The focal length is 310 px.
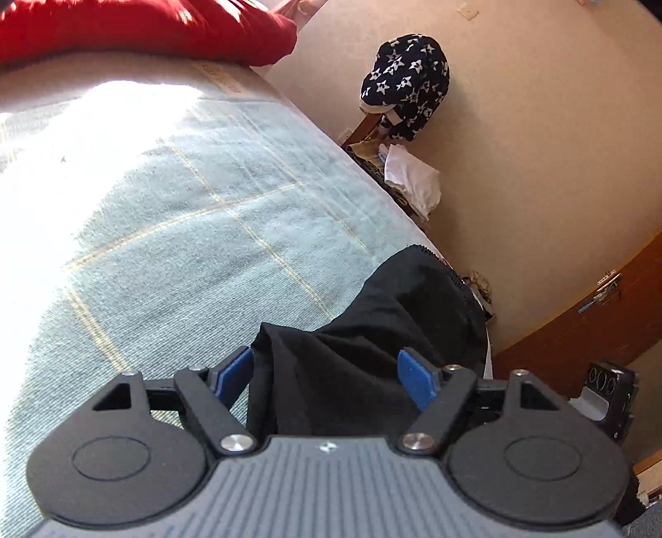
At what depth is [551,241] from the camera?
1.244 m

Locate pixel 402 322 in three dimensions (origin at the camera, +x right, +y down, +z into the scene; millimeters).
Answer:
(69, 39, 280)

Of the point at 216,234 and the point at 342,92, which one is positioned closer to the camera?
the point at 216,234

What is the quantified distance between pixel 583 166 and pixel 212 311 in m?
1.667

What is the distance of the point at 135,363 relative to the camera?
0.131m

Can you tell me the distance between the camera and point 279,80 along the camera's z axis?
1460 millimetres

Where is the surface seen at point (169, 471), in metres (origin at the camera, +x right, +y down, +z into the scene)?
(-0.032, 0.039, 0.047)

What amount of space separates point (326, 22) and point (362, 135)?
0.859 m

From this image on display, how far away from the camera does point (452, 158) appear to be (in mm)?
1308

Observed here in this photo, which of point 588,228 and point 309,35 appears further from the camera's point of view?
point 309,35

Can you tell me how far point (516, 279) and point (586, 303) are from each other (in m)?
0.418

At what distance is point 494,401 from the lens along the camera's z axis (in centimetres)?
8.3

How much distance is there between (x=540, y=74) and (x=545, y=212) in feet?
2.293

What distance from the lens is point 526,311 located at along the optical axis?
4.668 feet

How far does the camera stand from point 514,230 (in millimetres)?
1316

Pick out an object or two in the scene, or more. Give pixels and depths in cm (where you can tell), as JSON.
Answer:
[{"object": "star-print garment", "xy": [408, 83], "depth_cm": 87.0}, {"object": "pants", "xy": [356, 356]}]

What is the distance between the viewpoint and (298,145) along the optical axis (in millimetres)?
444
